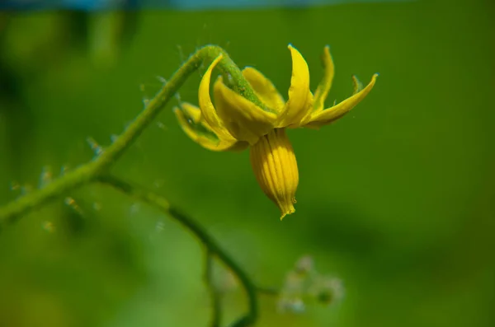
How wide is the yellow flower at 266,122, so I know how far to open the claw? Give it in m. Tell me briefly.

Somewhere near 0.020 m.

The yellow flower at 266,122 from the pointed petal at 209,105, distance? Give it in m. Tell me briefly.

The distance is about 0.006 m.

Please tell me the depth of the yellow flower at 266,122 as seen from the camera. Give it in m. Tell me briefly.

Around 0.084 m.

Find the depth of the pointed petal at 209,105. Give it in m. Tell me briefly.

Roughly 0.082 m from the viewpoint.

